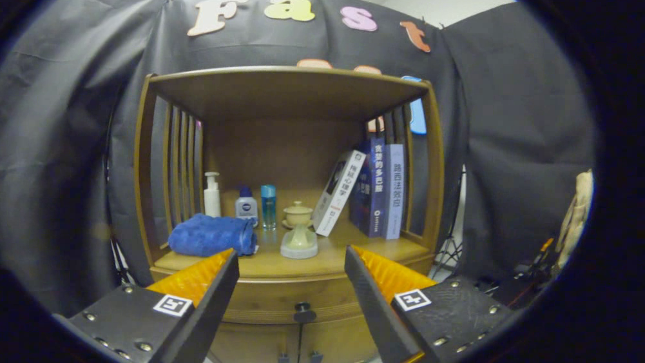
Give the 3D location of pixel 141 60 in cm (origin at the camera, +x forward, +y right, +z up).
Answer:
(44.2, -67.5, 53.6)

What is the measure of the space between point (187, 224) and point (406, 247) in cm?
46.4

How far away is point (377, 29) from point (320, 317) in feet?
3.986

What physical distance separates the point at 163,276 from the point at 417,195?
35.52 inches

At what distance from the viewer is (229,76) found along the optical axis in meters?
0.281

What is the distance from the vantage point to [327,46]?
0.662m

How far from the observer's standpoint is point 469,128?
93.9 cm

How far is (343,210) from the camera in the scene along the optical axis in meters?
0.678

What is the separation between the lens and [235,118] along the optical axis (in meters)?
0.571

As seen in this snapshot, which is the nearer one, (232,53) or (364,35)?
(232,53)

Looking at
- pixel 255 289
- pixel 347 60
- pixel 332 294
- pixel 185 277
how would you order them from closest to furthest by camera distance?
pixel 185 277, pixel 255 289, pixel 332 294, pixel 347 60

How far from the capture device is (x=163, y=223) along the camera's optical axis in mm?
555

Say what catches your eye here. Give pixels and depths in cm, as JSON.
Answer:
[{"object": "pale ceramic lidded cup", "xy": [297, 216], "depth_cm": 55.3}, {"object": "drawer", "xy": [274, 300], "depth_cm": 29.7}, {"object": "white pump bottle", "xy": [212, 195], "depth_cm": 52.3}, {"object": "rolled blue towel", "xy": [212, 235], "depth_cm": 34.6}, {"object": "dark round knob", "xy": [304, 314], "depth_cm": 28.8}]

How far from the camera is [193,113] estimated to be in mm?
463

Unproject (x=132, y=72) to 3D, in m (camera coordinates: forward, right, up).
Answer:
(0.432, -0.691, 0.467)

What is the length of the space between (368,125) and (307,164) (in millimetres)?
258

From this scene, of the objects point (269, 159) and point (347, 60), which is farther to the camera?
point (347, 60)

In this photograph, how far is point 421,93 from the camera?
15.01 inches
